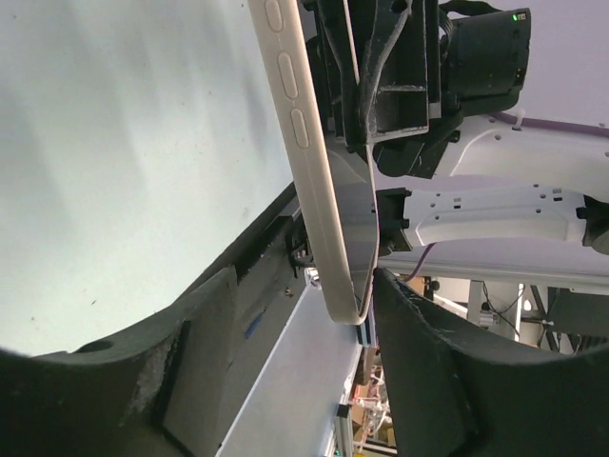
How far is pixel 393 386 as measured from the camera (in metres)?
0.109

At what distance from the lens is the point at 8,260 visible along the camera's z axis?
0.169m

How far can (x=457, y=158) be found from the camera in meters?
0.343

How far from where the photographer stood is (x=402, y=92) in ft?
0.669

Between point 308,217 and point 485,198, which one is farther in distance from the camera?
point 485,198

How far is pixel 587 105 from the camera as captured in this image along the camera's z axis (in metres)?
0.633

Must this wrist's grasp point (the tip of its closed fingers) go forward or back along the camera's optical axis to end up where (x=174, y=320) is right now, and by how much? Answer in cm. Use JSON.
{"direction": "back", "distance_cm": 5.8}

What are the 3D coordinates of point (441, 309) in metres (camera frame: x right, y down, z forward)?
(0.035, 0.021, 0.098)

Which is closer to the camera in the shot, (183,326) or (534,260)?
(183,326)

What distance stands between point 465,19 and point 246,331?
0.338 metres

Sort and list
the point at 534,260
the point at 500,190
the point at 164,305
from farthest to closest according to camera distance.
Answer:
1. the point at 534,260
2. the point at 500,190
3. the point at 164,305

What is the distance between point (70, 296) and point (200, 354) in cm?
14.5

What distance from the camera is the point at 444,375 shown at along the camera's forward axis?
0.068 m

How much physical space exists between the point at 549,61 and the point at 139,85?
2.196 feet

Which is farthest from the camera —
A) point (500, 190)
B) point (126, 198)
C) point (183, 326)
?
point (500, 190)

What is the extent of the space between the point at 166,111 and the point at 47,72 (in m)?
0.086

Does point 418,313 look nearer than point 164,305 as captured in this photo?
Yes

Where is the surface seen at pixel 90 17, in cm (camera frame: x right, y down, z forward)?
(-12.0, -11.8, 20.3)

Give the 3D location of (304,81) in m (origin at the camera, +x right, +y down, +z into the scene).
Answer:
(-0.001, -0.041, 0.101)

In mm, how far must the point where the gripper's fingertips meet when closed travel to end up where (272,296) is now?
306

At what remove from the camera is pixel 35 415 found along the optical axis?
4.4 cm

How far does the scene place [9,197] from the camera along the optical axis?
168mm

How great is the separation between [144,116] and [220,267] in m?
0.150

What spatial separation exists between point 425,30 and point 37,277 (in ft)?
0.814

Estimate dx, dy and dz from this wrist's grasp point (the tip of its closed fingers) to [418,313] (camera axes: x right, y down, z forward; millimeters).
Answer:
(30, 3, -55)

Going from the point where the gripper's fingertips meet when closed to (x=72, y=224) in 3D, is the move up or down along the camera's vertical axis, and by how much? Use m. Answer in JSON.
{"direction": "up", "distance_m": 0.022}

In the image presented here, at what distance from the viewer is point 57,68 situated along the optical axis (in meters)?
0.186
